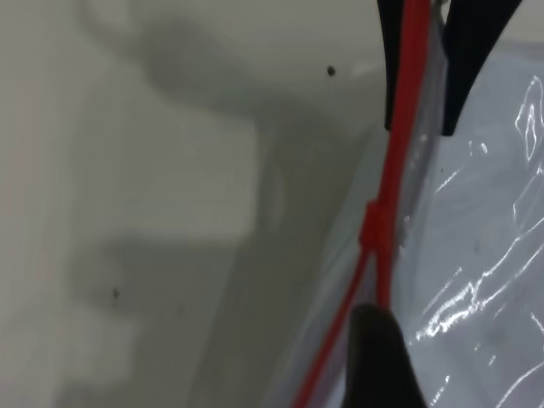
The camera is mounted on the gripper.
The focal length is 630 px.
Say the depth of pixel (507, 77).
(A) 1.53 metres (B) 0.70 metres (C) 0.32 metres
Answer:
(C) 0.32 metres
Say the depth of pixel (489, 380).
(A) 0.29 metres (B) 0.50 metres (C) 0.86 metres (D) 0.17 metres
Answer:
(A) 0.29 metres
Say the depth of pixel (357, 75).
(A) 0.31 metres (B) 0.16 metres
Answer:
(A) 0.31 metres
